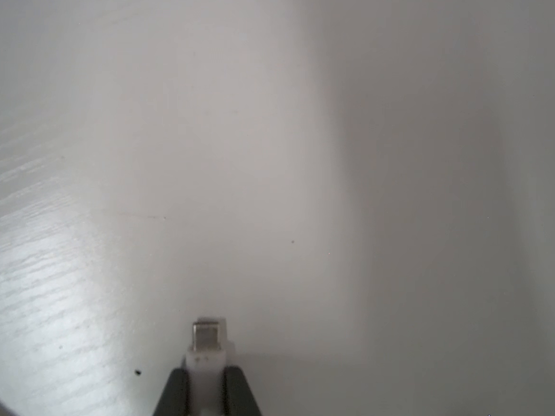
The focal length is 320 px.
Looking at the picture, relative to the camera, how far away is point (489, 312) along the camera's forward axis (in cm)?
11.9

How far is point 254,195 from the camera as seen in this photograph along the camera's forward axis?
9.5 cm

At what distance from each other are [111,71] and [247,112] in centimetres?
3.9

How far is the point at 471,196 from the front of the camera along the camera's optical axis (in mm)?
114

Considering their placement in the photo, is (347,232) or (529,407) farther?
(529,407)

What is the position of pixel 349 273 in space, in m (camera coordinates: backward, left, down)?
(-0.106, -0.020, 0.019)

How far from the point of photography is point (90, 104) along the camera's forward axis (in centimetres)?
8.0

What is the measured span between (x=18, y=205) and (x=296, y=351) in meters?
0.092

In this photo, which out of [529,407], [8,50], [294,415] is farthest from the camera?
[529,407]

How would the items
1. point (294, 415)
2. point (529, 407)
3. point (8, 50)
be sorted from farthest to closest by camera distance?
1. point (529, 407)
2. point (294, 415)
3. point (8, 50)

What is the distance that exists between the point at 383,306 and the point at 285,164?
52 millimetres

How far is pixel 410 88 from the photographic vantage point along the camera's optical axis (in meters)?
0.105

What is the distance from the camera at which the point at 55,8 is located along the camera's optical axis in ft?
0.247

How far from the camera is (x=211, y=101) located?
0.089m

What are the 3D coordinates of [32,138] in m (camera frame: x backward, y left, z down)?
(-0.076, 0.067, -0.018)

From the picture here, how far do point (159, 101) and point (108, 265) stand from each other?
0.047m

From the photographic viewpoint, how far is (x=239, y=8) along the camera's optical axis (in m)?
0.089

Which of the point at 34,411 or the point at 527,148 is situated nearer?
the point at 34,411

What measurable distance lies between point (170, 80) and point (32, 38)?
0.038 metres

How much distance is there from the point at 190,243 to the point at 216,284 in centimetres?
1.4

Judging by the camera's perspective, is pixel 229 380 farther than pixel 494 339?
No

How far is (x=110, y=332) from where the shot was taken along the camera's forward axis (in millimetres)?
88

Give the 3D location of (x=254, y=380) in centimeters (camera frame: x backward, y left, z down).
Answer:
(-10.1, 0.8, 5.0)
